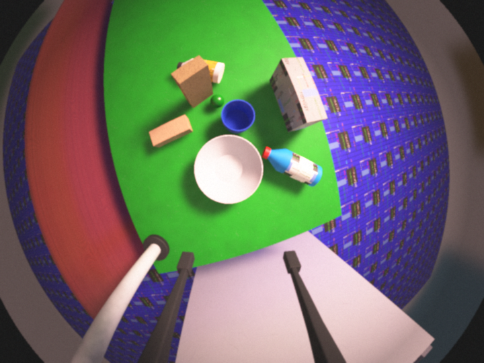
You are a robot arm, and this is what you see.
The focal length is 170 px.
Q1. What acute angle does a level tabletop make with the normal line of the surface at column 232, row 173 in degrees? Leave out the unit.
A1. 90

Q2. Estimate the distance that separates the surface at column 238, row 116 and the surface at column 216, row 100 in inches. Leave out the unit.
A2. 3

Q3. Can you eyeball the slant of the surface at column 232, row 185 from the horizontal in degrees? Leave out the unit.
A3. 46

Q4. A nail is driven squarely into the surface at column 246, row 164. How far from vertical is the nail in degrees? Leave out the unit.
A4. 47

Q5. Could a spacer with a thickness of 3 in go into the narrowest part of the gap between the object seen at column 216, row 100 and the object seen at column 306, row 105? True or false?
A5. True

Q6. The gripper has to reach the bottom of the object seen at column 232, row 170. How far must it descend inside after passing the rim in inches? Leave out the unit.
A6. 2

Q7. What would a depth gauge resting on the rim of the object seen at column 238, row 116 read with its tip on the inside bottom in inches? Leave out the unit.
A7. 2

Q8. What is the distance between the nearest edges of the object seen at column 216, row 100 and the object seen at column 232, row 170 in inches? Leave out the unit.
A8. 4

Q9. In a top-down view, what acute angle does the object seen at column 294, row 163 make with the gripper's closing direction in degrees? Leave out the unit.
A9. 23

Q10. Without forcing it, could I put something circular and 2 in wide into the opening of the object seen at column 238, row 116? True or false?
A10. True

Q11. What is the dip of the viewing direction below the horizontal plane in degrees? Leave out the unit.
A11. 82

